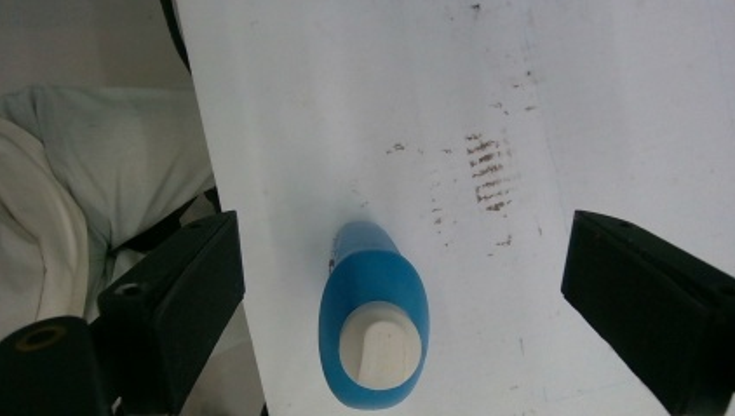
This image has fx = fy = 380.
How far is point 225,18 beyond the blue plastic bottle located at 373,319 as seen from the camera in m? 0.185
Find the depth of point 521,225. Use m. 0.345
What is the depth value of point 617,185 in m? 0.349
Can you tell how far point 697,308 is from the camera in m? 0.063
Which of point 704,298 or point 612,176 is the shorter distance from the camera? point 704,298
